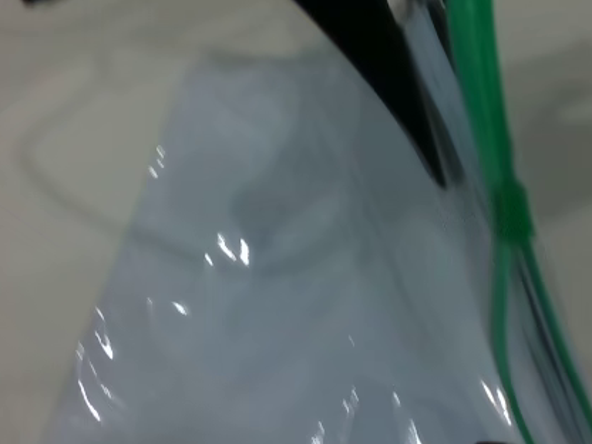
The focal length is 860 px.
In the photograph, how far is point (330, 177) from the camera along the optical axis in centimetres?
31.9

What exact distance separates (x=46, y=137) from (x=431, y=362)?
7.26 inches

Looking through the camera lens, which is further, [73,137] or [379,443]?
[73,137]

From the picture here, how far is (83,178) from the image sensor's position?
1.140 ft

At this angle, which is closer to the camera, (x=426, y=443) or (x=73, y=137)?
(x=426, y=443)

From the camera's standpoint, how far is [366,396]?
0.28 m

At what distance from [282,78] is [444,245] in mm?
96

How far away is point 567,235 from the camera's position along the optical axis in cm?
28.6

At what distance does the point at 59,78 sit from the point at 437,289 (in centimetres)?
18.6

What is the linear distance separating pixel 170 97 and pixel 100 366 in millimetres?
111

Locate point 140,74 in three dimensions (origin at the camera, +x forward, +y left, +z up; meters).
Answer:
(0.359, 0.063, 0.060)

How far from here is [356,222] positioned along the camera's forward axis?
1.015ft

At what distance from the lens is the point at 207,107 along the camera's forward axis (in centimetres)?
34.5

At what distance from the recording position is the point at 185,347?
30.7cm

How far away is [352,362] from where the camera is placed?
11.36 inches

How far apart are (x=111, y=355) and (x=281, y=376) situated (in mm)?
64

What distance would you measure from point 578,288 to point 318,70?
13.1cm

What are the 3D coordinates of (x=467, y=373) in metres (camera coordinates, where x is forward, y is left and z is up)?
(0.278, -0.056, -0.049)

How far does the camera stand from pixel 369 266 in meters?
0.30

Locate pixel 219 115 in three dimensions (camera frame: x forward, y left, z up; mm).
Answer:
(342, 30, 41)
